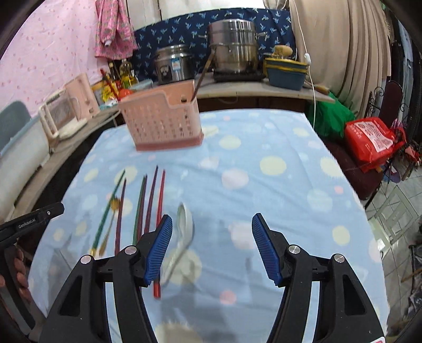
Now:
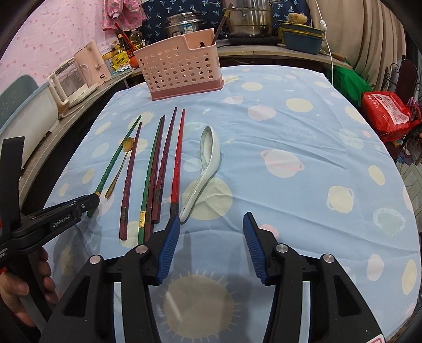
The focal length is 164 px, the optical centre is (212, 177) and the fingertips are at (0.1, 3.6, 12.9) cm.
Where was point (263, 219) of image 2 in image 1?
[226, 286]
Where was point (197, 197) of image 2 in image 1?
[174, 265]
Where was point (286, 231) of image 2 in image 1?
[244, 296]
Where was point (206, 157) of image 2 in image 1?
[181, 230]
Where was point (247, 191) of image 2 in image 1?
[215, 262]
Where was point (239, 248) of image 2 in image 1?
[208, 307]
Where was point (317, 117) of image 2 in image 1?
[288, 180]
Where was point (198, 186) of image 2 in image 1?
[175, 256]
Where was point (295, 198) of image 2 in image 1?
[255, 269]
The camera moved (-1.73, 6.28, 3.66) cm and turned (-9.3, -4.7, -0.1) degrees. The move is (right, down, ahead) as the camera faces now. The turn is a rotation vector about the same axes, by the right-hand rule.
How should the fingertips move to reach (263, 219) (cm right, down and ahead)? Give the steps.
In image 1: (226, 286)
Lens distortion: too large to triangulate
Depth ≈ 14.3 cm
Right of the camera ≈ 4.7 cm
Down from the camera ≈ 3.9 cm
Offset = (right, down, depth) - fingertips = (4.7, 3.9, 14.3) - (0.1, 3.6, 12.9) = (4.6, 0.3, 1.4) cm
If I closed now, would that point be between the fingertips? maybe
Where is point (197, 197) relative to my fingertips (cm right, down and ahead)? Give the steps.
In image 1: (174, 265)
Lens distortion: too large to triangulate
Depth ≈ 17.1 cm
Right of the camera = (x - centre x) × depth / focal length = (197 - 212) × 17.1 / 164 = -1.6 cm
Down from the camera = (y - centre y) × depth / focal length = (197 - 177) × 17.1 / 164 = 2.1 cm
Offset = (right, down, depth) - fingertips = (-1.6, 2.1, 17.1) - (0.1, 3.6, 12.9) = (-1.7, -1.5, 4.2) cm
If I closed now, would that point be between the fingertips? no
